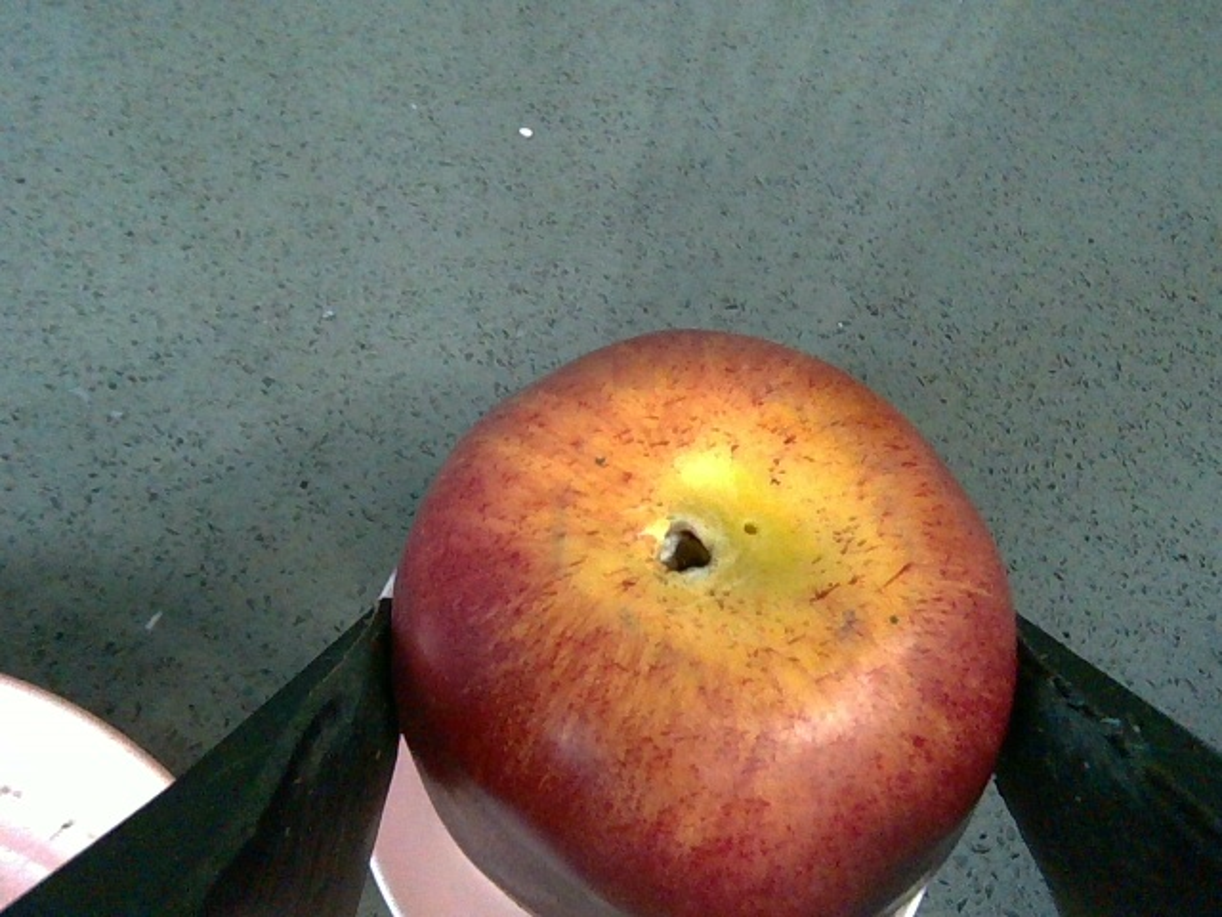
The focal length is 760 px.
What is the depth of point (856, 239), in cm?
28.2
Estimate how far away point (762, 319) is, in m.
0.257
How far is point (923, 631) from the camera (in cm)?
7.3
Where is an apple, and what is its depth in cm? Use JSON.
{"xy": [701, 621], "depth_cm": 7.2}
